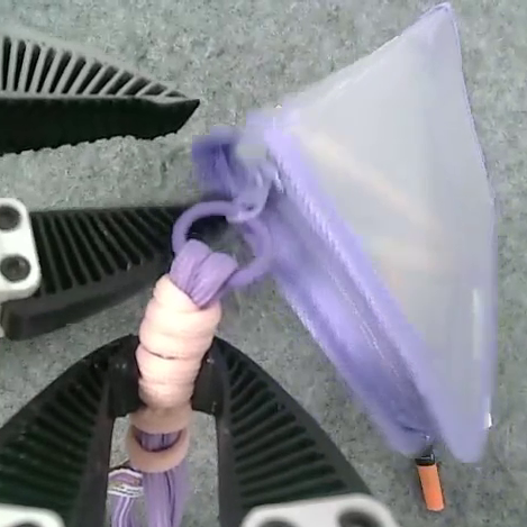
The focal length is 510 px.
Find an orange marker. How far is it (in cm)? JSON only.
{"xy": [428, 469], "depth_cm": 27.8}
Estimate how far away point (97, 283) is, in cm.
11.1
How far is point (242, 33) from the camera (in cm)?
31.0
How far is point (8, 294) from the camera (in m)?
0.095
